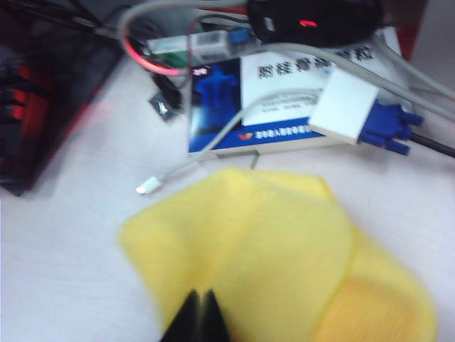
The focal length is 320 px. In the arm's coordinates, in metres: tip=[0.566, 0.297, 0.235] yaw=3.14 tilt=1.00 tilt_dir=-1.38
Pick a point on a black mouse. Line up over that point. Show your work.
Black mouse: pixel (312, 18)
Spot straight below the gripper: (288, 309)
Gap right in the picture ≈ 0.042 m
Gap up in the picture ≈ 0.220 m
Picture right, in the arm's axes = (cos(yaw), sin(yaw)) = (cos(3.14), sin(3.14)) = (-1.000, 0.002)
Picture up, in the arm's axes = (-sin(yaw), cos(yaw)) = (-0.002, -1.000)
Move = gap right × picture right + gap up × picture up = 0.042 × (-1.000, 0.002) + 0.220 × (-0.002, -1.000) = (-0.042, -0.220) m
New position = tip + move = (0.566, 0.297) + (-0.042, -0.220) = (0.524, 0.077) m
Length of the move = √((-0.042)² + (-0.220)²) = 0.224 m
Lined up before the move (within 0.02 m)? 0.224 ≥ 0.02, so no
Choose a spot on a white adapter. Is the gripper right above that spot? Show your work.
White adapter: pixel (348, 106)
Spot straight below the gripper: (288, 309)
Gap right in the picture ≈ 0.062 m
Gap up in the picture ≈ 0.147 m
Picture right, in the arm's axes = (cos(yaw), sin(yaw)) = (cos(3.14), sin(3.14)) = (-1.000, 0.002)
Picture up, in the arm's axes = (-sin(yaw), cos(yaw)) = (-0.002, -1.000)
Move = gap right × picture right + gap up × picture up = 0.062 × (-1.000, 0.002) + 0.147 × (-0.002, -1.000) = (-0.062, -0.147) m
New position = tip + move = (0.566, 0.297) + (-0.062, -0.147) = (0.504, 0.150) m
Length of the move = √((-0.062)² + (-0.147)²) = 0.160 m
Lined up (within 0.02 m)? 0.160 ≥ 0.02, so no
